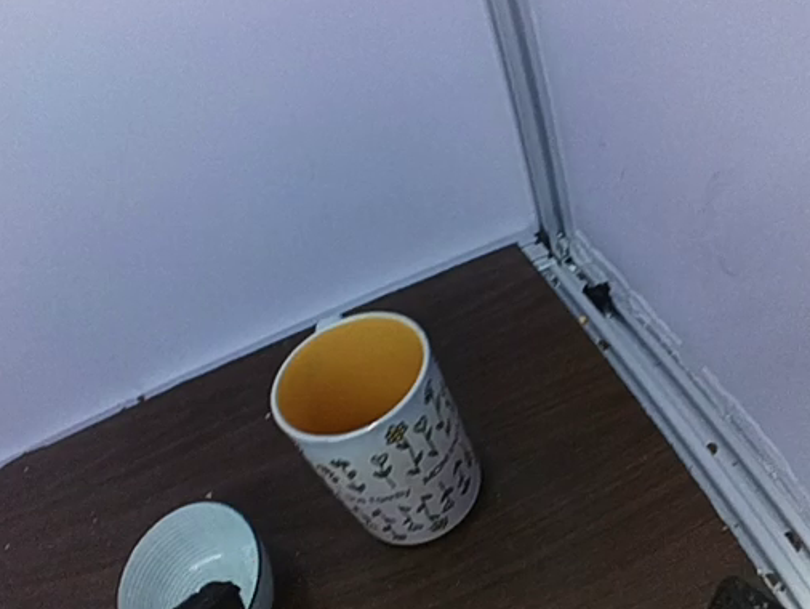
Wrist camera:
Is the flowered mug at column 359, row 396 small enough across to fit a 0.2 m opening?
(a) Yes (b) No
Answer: (a)
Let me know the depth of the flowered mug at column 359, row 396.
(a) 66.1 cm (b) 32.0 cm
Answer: (b)
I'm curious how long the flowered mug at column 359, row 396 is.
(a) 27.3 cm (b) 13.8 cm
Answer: (b)
